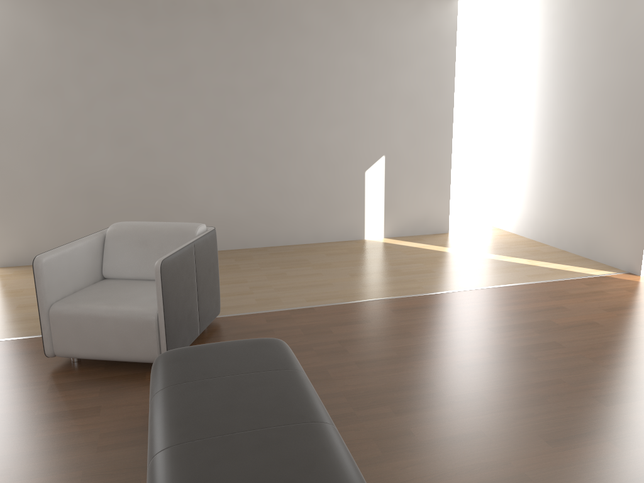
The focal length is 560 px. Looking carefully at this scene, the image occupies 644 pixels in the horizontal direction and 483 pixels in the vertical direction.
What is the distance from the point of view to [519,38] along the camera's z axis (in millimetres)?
6159

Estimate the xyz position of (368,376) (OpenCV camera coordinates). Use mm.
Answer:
(257, 740, 3061)

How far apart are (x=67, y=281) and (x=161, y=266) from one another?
2.44 ft

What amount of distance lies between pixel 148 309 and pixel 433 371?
1613mm

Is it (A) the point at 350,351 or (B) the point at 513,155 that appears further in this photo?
(B) the point at 513,155

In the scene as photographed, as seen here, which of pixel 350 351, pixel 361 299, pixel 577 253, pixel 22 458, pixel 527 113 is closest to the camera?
pixel 22 458

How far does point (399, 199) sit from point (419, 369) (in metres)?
3.42

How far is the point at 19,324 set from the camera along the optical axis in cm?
387

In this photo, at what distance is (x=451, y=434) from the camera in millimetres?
2506

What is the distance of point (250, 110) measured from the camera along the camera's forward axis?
5.66 meters

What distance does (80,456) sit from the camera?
7.79 feet

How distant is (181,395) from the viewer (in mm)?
2183

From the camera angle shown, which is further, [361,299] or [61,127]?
[61,127]

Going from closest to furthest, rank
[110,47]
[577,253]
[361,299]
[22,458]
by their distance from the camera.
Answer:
[22,458]
[361,299]
[110,47]
[577,253]

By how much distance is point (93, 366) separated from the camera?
10.6ft

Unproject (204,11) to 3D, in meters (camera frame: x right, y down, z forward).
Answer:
(-1.12, -2.21, 5.34)

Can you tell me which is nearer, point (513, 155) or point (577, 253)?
point (577, 253)

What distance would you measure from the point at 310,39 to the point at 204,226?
9.30ft

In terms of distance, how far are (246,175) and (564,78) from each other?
3.33 meters

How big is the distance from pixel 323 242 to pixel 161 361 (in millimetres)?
3772

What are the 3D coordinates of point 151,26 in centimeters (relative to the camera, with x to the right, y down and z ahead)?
(-161, -202, 524)

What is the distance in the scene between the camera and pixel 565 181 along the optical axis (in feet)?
18.5

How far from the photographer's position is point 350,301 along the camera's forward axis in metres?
4.27
